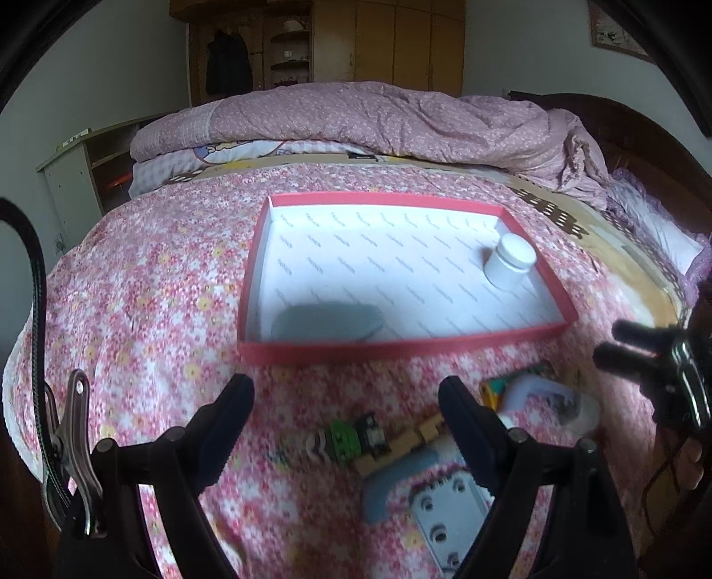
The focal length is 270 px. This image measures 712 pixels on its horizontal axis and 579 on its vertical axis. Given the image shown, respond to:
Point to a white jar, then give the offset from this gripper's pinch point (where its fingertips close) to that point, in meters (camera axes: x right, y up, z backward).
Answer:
(510, 263), offset (0.150, 0.072, -0.082)

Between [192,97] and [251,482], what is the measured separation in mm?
3742

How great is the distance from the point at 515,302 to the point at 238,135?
735 millimetres

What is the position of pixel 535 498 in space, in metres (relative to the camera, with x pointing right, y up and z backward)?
(0.047, -0.048, -0.042)

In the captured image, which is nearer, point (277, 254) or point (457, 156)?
point (277, 254)

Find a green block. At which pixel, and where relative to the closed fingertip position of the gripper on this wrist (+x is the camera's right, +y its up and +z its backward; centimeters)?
[345,439], offset (0.1, -3.9, -0.7)

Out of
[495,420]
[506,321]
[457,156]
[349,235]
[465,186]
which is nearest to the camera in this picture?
[495,420]

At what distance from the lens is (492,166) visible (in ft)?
2.400

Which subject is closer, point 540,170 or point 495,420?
point 495,420

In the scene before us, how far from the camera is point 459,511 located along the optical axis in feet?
0.390

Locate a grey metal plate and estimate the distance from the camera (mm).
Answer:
[445, 526], 114 mm

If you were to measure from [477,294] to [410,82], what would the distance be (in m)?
2.996

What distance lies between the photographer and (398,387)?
174mm

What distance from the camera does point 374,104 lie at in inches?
25.05

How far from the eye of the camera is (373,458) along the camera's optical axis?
132 mm

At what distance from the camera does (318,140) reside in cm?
64.7

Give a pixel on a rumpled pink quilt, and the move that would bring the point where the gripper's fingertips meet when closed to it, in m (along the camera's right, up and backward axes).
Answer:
(378, 120), offset (0.096, 0.548, -0.503)

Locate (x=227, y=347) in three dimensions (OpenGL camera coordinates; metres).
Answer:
(-0.086, -0.031, -0.186)

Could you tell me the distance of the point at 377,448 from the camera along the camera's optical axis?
0.456ft

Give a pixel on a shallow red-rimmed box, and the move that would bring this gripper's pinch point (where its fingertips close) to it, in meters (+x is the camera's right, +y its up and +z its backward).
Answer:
(401, 350), offset (0.036, 0.006, -0.041)

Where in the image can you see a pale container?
(584, 414)

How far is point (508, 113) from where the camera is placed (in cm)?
52.9

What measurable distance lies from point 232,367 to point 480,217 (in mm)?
311
